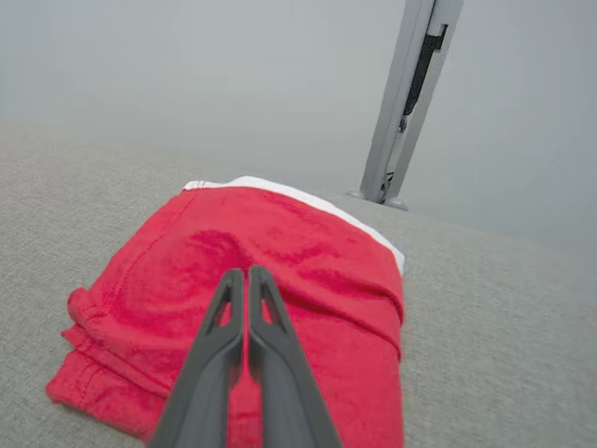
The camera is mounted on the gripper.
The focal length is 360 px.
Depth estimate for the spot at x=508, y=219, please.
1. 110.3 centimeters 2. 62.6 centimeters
2

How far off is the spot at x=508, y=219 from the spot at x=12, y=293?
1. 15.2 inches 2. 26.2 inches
2

